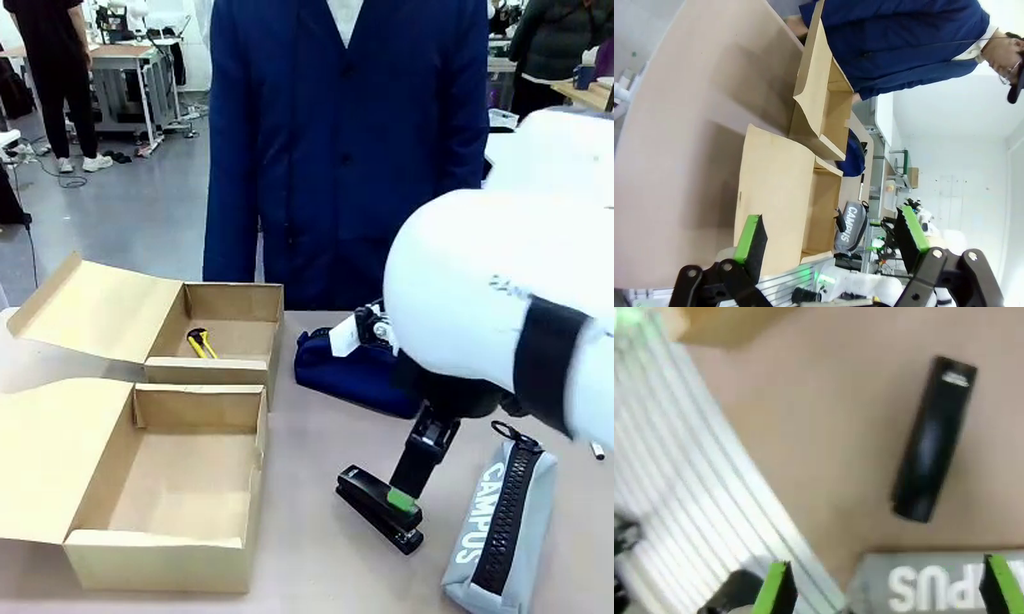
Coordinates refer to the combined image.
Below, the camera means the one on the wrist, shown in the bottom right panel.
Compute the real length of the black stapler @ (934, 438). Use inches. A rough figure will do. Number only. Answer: 4
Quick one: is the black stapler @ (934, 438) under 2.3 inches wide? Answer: Yes
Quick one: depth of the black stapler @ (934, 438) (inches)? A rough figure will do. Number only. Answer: 8
